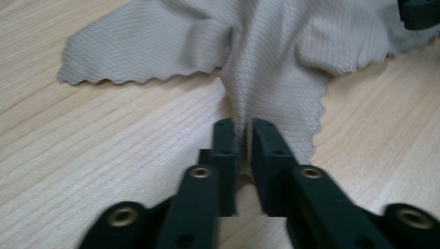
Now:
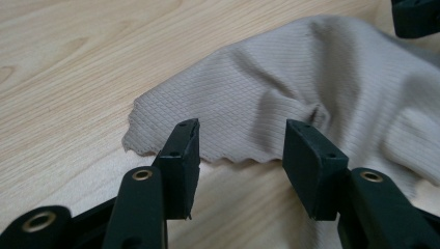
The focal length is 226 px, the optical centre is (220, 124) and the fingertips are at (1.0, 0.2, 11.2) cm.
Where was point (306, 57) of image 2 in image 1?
out of view
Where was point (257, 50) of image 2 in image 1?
out of view
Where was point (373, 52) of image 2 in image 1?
out of view
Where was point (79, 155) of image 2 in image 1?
[13, 91]
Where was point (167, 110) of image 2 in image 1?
[98, 44]
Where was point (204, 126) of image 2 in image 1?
[135, 56]
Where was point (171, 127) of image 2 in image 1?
[103, 57]
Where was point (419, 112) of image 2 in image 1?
[322, 18]
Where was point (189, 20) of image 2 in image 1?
out of view
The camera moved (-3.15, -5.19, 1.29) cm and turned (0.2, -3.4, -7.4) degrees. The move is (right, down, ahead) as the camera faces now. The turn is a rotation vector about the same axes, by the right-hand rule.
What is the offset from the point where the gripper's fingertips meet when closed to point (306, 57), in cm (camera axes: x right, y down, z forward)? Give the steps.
Same point in image 1: out of view, so can't triangulate
Estimated depth ≈ 15.9 cm
Right of the camera = (x - centre x) × depth / focal length = (306 - 220) × 15.9 / 226 = 6.1 cm
Down from the camera = (y - centre y) × depth / focal length = (57 - 124) × 15.9 / 226 = -4.7 cm
Offset = (right, down, depth) - fingertips = (6.1, -4.7, 15.9) - (1.0, 0.2, 11.2) = (5.1, -4.9, 4.7) cm
Is that point where the fingertips would close? no
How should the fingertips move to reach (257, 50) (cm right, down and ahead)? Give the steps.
Same point in image 1: out of view, so can't triangulate
Estimated depth ≈ 15.7 cm
Right of the camera = (x - centre x) × depth / focal length = (257 - 220) × 15.7 / 226 = 2.6 cm
Down from the camera = (y - centre y) × depth / focal length = (50 - 124) × 15.7 / 226 = -5.1 cm
Offset = (right, down, depth) - fingertips = (2.6, -5.1, 15.7) - (1.0, 0.2, 11.2) = (1.6, -5.3, 4.5) cm
Is that point where the fingertips would close? no
